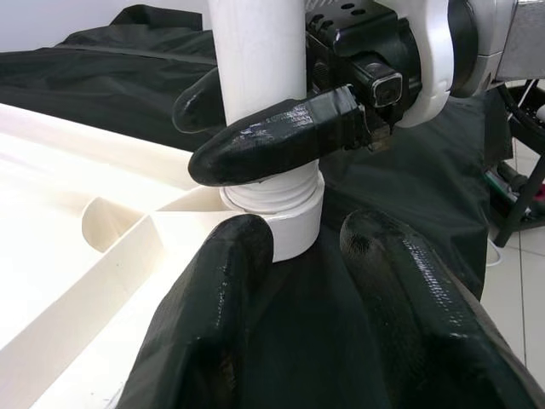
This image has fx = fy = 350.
**Depth to pixel (241,279), please.**
2.7 inches

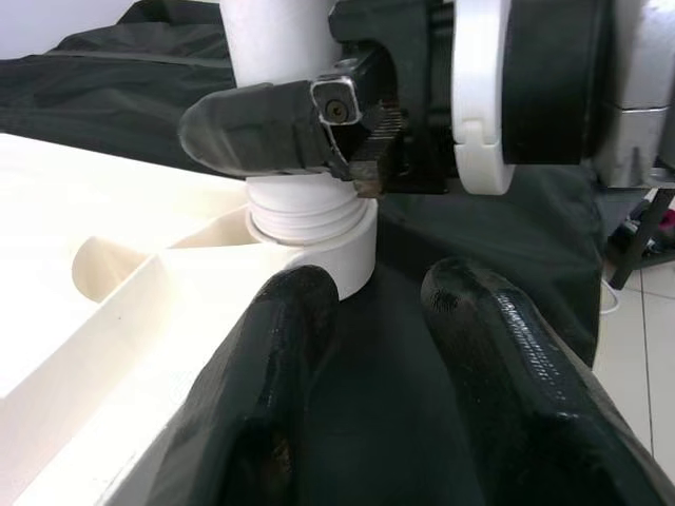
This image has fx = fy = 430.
**Depth to pixel (23,122), please.**
13.5 inches

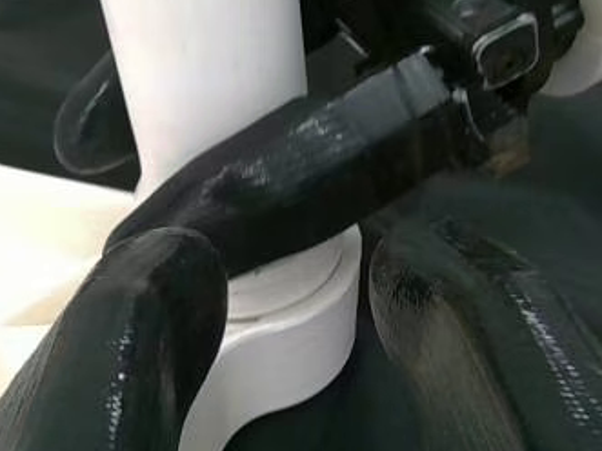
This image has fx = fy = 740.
**Depth to the socket at (270,319), please.**
6.5 inches

